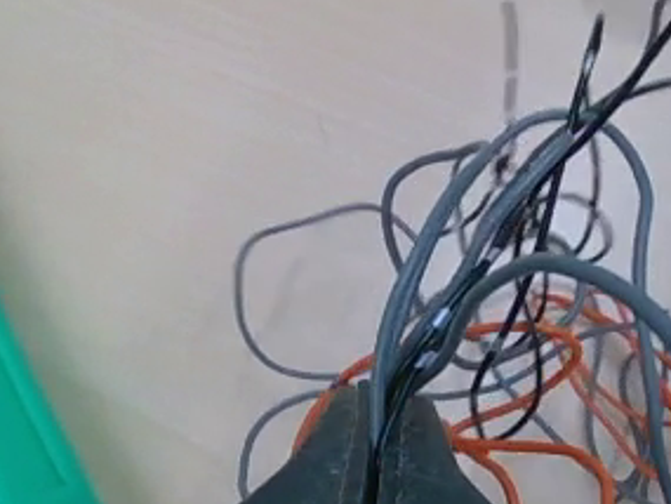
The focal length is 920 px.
pixel (274, 142) z-depth (m)	0.313
more distant: pixel (34, 418) or pixel (276, 45)	pixel (276, 45)
pixel (403, 17) camera depth (m)	0.326
pixel (634, 29) depth (m)	0.312
pixel (255, 330) z-depth (m)	0.287
pixel (370, 493) distance to camera (m)	0.098
measured distance pixel (634, 29) to pixel (370, 493) (m)	0.257
